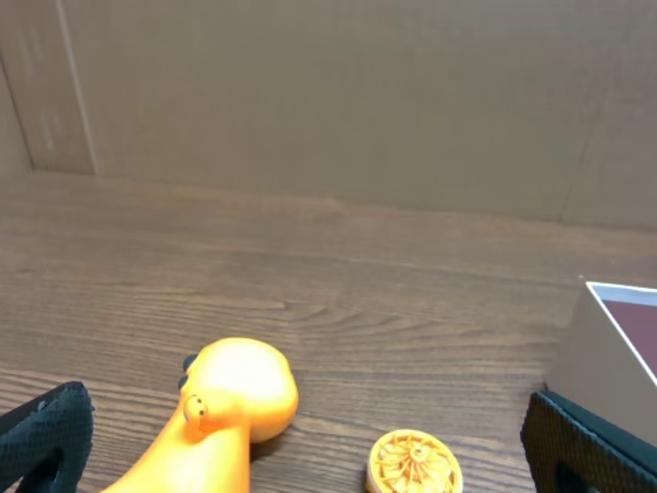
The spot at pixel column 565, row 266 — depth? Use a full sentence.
The distance between the lens and the spot at pixel column 565, row 266 is 50.0 centimetres.
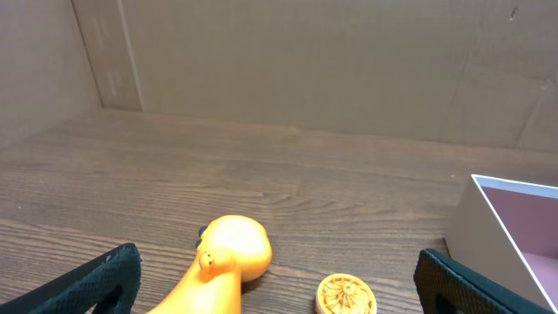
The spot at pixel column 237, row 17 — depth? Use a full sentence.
The distance between the lens and the spot at pixel column 237, row 17 is 52.9 centimetres.
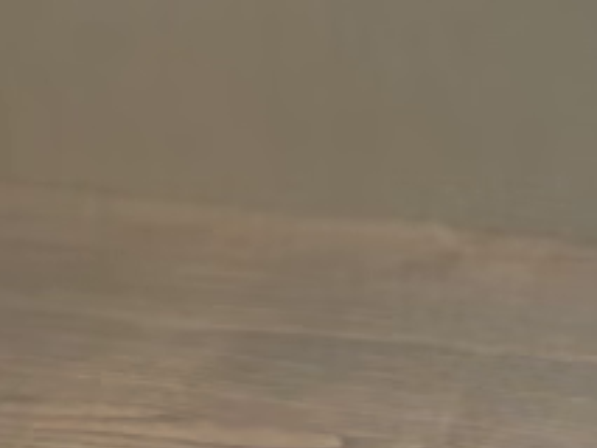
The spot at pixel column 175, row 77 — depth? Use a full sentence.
The distance between the lens and the spot at pixel column 175, row 77 is 62.4 centimetres.
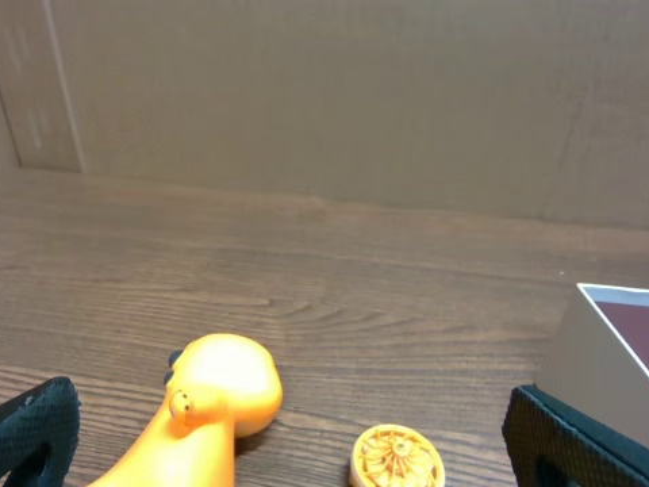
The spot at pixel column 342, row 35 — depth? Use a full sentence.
The distance between the lens and the spot at pixel column 342, row 35 is 51.5 centimetres.
